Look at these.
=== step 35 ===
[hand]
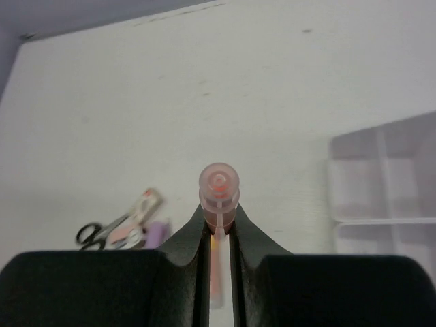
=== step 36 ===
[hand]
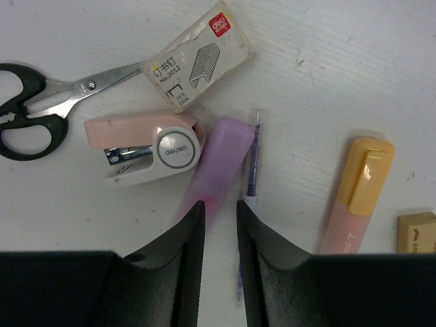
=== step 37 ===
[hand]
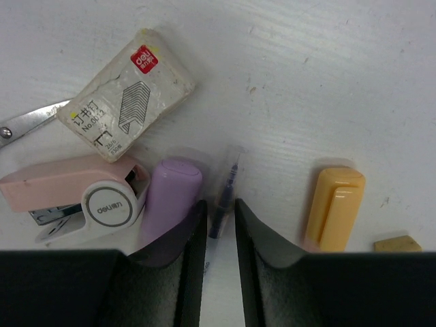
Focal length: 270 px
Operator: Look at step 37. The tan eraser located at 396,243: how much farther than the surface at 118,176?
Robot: roughly 42 millimetres
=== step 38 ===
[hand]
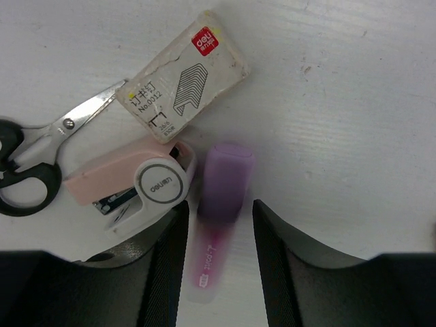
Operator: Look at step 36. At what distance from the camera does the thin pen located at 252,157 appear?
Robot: roughly 164 millimetres
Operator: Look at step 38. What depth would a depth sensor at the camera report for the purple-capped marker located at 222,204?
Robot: roughly 138 millimetres
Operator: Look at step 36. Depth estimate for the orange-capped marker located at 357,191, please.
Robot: roughly 156 millimetres
